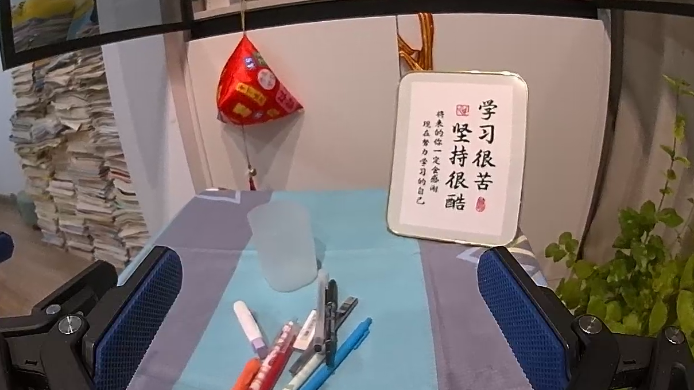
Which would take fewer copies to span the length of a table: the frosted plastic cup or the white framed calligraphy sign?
The white framed calligraphy sign.
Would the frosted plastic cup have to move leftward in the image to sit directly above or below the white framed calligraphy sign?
No.
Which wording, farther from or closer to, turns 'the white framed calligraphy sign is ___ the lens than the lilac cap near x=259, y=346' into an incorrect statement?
Closer to.
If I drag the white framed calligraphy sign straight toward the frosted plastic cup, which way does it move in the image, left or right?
Left.
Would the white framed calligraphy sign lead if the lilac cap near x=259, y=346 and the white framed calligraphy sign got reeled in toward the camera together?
No.
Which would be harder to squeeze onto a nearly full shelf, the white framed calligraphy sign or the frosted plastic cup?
The white framed calligraphy sign.
